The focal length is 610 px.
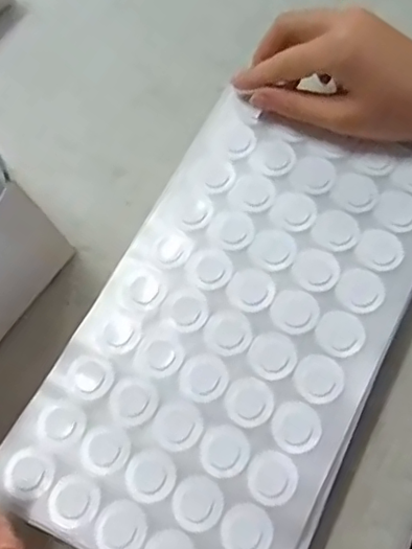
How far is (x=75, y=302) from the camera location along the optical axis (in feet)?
1.345

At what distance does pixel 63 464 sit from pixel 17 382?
71 millimetres

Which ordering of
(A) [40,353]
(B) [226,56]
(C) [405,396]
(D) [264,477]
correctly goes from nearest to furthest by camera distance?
1. (D) [264,477]
2. (C) [405,396]
3. (A) [40,353]
4. (B) [226,56]

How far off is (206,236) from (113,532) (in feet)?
0.557

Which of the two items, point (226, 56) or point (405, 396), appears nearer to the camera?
point (405, 396)

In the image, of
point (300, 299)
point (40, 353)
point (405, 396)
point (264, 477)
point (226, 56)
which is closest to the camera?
point (300, 299)

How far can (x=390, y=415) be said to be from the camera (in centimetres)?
35.9

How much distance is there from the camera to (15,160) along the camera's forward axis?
0.451 m

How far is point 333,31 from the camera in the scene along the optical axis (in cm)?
34.7

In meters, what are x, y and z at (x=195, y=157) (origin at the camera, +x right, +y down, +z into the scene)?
(-0.007, -0.077, 0.401)

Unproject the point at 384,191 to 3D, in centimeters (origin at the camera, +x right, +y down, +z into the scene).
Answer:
(11.2, -5.2, 37.8)

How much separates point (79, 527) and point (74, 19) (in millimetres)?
374

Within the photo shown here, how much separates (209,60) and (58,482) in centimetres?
31.5

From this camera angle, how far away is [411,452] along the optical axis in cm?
35.0

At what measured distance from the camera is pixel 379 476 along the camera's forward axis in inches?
13.69

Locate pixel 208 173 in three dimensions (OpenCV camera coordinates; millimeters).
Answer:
(2, -66, 395)

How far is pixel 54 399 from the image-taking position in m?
0.360

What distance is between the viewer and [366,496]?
0.345 metres

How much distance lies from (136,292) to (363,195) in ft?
0.500

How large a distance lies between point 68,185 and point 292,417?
0.224 m

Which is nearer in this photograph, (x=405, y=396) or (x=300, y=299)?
(x=300, y=299)

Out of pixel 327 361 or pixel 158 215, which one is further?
pixel 158 215

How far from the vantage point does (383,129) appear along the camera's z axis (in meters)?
0.367
